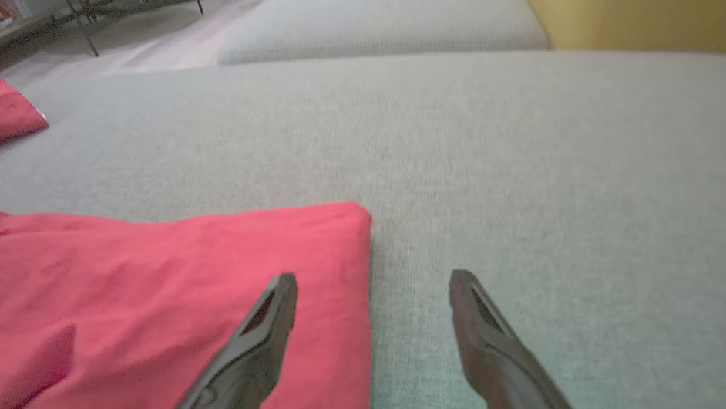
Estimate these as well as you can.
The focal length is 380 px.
| closest to lens, the surface at (403,255) or the surface at (633,24) | the surface at (403,255) |
| nearer item, the surface at (66,59) vs the surface at (185,253) | the surface at (185,253) |
| distance from the surface at (66,59) to the surface at (185,253) | 2.32 m |
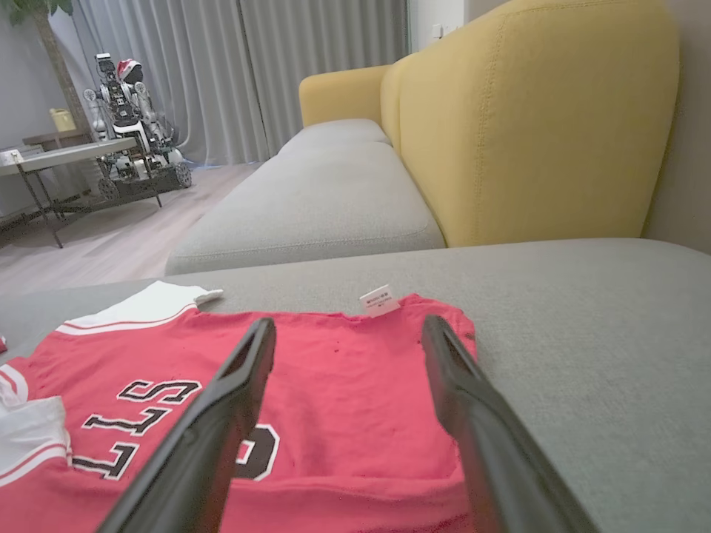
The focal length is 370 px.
| closest to lens, the surface at (499,314) or the surface at (258,490) | the surface at (258,490) |
| nearer item, the surface at (212,492) vs the surface at (162,58) | the surface at (212,492) |
| distance from the surface at (212,492) to the surface at (258,490) | 0.15 m |
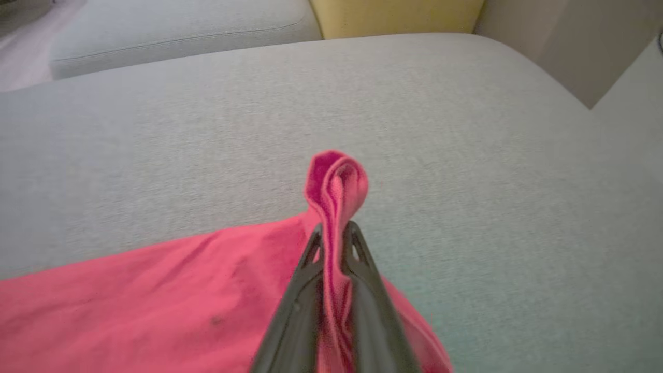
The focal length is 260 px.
| closest to lens, the surface at (375,234) or the surface at (313,16) | the surface at (375,234) |
| nearer item, the surface at (568,215) vs the surface at (140,300) | the surface at (140,300) |
| distance from the surface at (534,96) to the surface at (313,16) | 0.51 m |
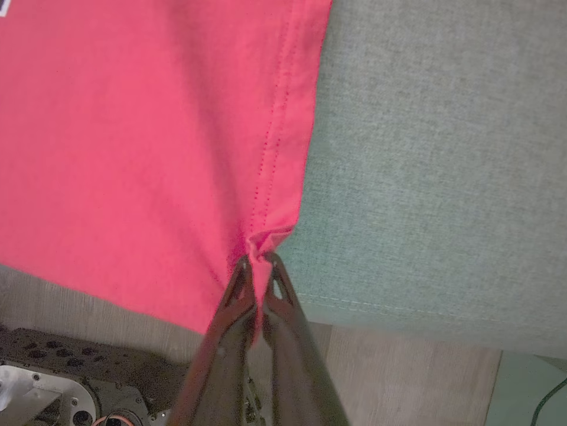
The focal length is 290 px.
| distance from the surface at (566,206) to the surface at (524,68) | 0.07 m |
